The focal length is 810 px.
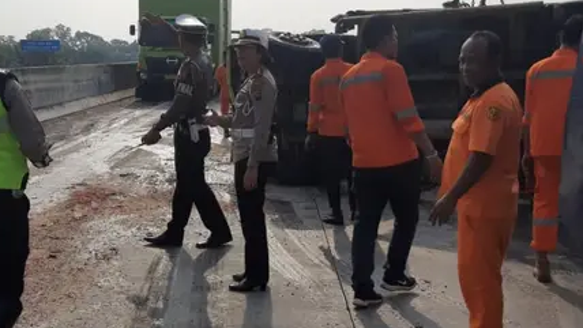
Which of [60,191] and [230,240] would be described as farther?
[60,191]

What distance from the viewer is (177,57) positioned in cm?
2685

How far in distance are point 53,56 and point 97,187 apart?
49.8m

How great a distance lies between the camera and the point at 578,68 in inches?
168

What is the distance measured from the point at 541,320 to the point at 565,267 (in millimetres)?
1506

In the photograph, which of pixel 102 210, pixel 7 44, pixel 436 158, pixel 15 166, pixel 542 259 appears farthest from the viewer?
pixel 7 44

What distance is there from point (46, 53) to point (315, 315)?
49565mm

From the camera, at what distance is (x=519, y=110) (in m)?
4.46

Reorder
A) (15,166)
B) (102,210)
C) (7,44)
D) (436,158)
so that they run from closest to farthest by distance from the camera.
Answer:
(15,166)
(436,158)
(102,210)
(7,44)

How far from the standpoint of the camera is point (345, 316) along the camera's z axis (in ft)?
18.2

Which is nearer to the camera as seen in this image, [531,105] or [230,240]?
[531,105]

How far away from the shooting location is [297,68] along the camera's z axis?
10368 mm

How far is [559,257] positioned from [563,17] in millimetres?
2924

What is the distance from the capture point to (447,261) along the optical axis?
7067 millimetres

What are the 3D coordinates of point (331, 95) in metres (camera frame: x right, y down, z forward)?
(0.39, -0.67, 8.13)

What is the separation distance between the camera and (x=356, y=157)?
5.68m

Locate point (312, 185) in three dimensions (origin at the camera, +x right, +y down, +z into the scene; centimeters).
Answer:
(28, 29, 1092)

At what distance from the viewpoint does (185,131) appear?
6.64 m

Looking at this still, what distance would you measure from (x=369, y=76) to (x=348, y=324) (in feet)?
5.40

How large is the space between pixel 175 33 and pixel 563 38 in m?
2.96

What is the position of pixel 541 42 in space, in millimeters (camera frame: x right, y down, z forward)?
(2694, -1308, 9070)

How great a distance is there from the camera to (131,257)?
22.4 feet

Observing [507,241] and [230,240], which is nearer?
[507,241]
